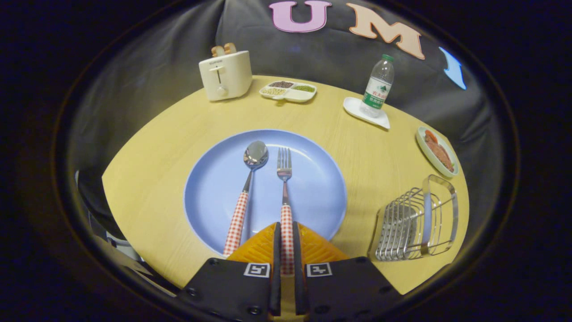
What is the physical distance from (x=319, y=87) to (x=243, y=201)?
522 millimetres

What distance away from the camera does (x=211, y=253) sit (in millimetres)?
141

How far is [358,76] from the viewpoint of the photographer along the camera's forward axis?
0.462m

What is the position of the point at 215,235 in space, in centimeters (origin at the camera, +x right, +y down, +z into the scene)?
(-8.8, 9.3, 14.1)

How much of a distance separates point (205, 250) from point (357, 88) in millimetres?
771

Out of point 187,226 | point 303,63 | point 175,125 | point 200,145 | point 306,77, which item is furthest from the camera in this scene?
point 306,77

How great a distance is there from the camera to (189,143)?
0.264 meters

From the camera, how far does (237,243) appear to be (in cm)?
11.3

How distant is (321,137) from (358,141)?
8.0 cm

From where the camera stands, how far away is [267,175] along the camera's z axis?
0.210 meters

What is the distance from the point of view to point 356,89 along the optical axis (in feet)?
1.700

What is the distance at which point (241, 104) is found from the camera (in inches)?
14.17

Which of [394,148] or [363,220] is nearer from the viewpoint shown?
[363,220]

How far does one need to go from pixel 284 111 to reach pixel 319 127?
10.3 centimetres

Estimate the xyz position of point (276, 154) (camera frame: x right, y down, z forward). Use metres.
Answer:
(-0.020, -0.023, 0.232)

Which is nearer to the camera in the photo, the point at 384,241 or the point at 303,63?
the point at 384,241

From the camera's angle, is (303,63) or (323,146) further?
(303,63)

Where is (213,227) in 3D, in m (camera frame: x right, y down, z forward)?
(-0.092, 0.086, 0.148)

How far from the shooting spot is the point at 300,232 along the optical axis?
115mm

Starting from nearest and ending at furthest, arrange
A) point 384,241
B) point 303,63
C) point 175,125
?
point 384,241
point 175,125
point 303,63

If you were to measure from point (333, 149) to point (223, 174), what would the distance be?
195mm

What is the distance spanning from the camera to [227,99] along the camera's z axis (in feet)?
1.263

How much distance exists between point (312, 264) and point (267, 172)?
0.166m
